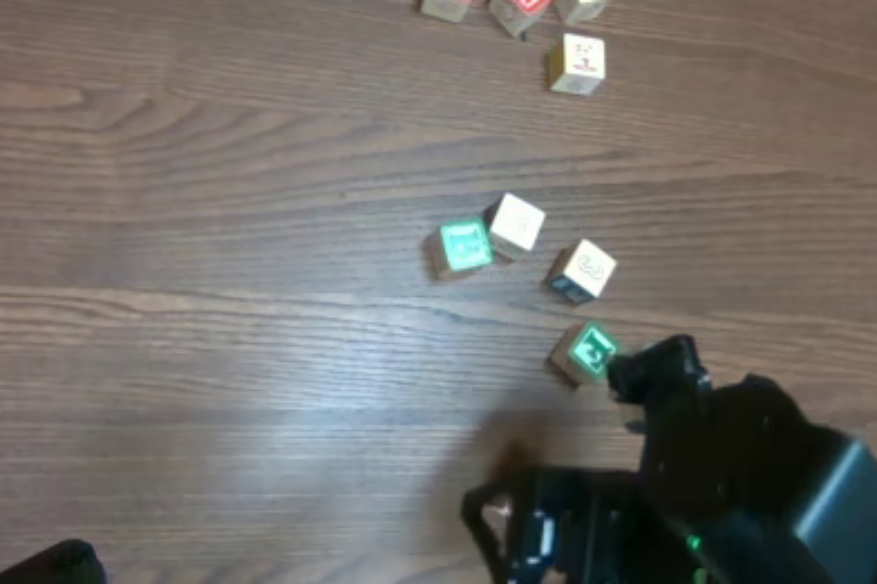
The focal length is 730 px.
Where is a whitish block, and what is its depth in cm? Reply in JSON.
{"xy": [578, 54], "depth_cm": 50.7}
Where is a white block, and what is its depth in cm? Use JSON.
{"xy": [513, 220], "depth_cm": 47.4}
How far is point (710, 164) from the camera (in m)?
0.564
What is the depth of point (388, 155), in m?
0.488
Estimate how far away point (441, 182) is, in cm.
49.7
